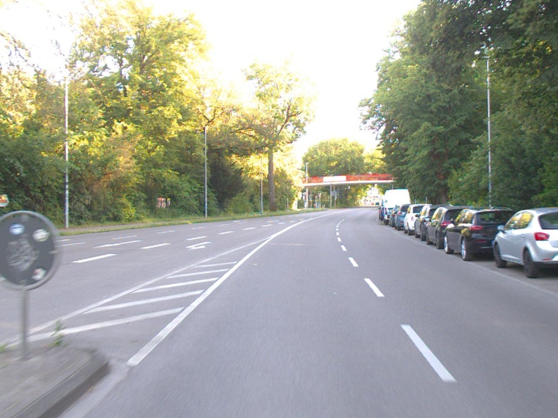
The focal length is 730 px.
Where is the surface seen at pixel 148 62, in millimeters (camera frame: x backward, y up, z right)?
(-59850, 11424, -10617)

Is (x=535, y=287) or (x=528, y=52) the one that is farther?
(x=528, y=52)

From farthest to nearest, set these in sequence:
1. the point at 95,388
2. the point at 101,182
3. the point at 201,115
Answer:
the point at 201,115
the point at 101,182
the point at 95,388

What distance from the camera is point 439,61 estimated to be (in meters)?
23.9

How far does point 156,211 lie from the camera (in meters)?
59.6

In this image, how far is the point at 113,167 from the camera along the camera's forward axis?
43.7 m

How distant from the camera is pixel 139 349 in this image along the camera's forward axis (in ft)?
26.3

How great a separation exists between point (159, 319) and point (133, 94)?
47652mm

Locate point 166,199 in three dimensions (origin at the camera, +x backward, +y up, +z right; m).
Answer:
(-63.40, 0.81, -9.64)

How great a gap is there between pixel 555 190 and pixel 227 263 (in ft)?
43.0

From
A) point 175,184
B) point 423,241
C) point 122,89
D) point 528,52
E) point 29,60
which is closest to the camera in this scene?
point 528,52

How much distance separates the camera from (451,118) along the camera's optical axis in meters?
57.4

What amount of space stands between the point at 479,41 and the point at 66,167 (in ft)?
84.1

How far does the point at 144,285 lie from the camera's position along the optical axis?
46.9ft

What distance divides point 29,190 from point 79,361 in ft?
112

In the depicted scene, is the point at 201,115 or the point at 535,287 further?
the point at 201,115

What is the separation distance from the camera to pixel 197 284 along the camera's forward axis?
47.6 feet

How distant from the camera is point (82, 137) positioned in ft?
148

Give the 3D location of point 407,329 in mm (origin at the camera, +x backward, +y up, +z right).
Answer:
(-9294, -1479, 1652)

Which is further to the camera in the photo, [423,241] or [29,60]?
[29,60]

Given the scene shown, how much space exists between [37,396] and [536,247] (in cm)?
1215

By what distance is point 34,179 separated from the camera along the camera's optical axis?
3832cm

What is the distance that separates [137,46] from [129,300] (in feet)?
165
